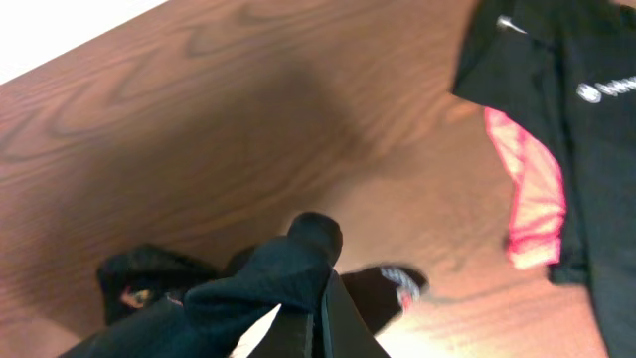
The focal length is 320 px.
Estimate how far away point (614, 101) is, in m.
0.396
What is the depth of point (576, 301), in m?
0.401
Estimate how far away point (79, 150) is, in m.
0.473
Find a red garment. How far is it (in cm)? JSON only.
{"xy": [538, 213], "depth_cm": 40.4}
